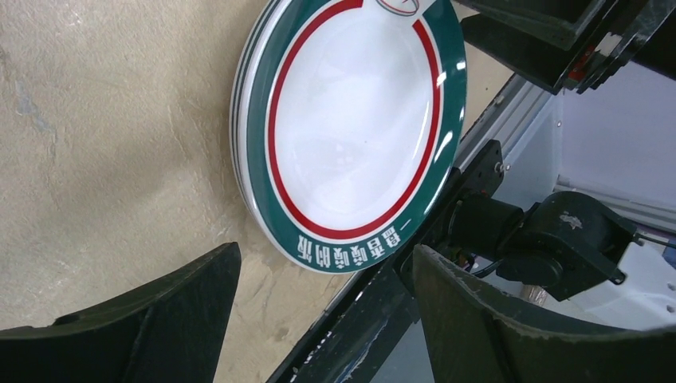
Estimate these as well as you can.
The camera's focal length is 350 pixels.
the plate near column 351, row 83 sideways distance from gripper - 13 millimetres right
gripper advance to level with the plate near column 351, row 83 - 122 millimetres
